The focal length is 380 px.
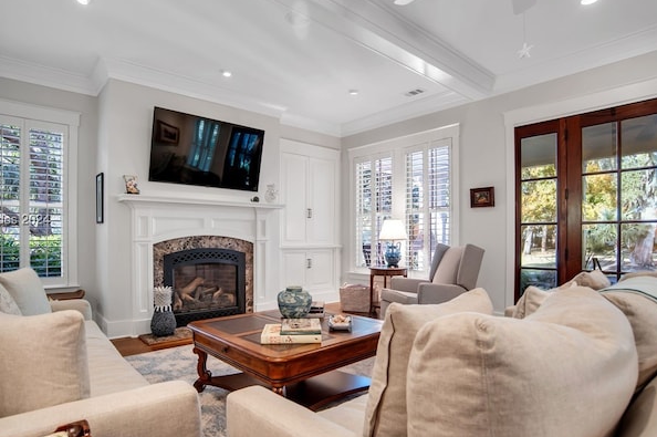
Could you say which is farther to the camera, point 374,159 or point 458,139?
point 374,159

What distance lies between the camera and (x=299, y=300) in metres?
2.37

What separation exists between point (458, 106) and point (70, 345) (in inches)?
187

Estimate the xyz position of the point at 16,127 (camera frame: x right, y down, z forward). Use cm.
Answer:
(-317, -92, 377)

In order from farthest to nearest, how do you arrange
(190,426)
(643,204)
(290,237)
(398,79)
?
(290,237)
(398,79)
(643,204)
(190,426)

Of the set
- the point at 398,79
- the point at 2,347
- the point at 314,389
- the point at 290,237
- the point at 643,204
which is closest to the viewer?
the point at 2,347

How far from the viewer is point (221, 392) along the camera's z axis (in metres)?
2.44

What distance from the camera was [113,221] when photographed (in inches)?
151

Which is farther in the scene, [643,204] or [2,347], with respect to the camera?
[643,204]

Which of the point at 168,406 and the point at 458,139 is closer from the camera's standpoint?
the point at 168,406

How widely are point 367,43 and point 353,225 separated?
10.9 ft

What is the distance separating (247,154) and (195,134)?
2.29 feet

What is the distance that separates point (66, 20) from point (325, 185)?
152 inches

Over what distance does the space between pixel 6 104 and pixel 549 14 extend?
16.6ft

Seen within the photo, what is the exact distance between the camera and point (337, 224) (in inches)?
247

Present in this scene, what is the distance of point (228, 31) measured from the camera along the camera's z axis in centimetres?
325

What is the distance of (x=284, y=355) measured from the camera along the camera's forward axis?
1837 millimetres

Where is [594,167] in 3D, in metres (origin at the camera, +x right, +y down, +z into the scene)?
(2.60, -0.50, 3.79)

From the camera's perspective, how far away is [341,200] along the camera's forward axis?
6.31 metres

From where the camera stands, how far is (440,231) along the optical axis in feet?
16.4

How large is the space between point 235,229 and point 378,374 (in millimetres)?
4060

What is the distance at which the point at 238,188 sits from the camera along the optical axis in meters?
4.79

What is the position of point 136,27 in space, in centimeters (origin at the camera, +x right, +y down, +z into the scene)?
(-163, -162, 318)
